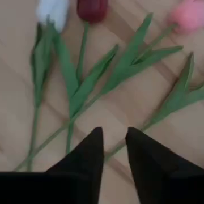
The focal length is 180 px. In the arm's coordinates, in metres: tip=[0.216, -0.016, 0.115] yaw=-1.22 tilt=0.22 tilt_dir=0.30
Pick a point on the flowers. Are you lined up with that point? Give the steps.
Flowers: pixel (103, 62)
Where the gripper would land: (106, 104)
Offset right in the image ≈ -0.005 m
Offset up in the image ≈ 0.050 m
Image right, in the arm's axes = (cos(yaw), sin(yaw)) = (cos(-1.22), sin(-1.22)) = (0.344, -0.939)
Image up, in the arm's axes = (-sin(yaw), cos(yaw)) = (0.939, 0.344)
Move = offset right × image right + offset up × image up = -0.005 × (0.344, -0.939) + 0.050 × (0.939, 0.344) = (0.045, 0.022) m
New position = tip + move = (0.216, -0.016) + (0.045, 0.022) = (0.261, 0.006) m
Distance to move = √(0.045² + 0.022²) = 0.050 m
Lined up (within 0.02 m)? 0.050 ≥ 0.02, so no
